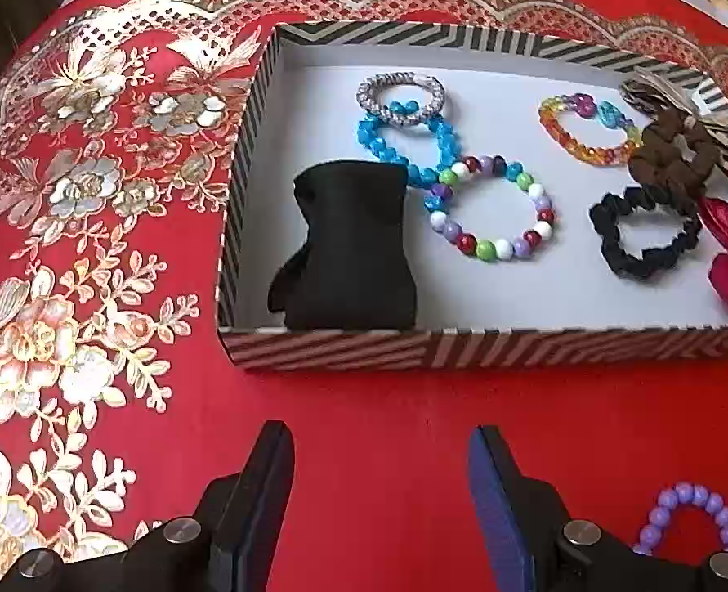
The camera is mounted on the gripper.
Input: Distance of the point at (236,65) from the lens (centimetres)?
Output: about 32.2 cm
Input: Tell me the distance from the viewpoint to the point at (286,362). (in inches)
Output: about 7.8 in
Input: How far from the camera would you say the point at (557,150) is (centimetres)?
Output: about 28.5 cm
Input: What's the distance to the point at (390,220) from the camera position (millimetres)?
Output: about 213 mm
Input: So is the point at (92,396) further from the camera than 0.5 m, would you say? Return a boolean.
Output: false
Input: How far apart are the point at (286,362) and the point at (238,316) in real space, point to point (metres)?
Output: about 0.033 m
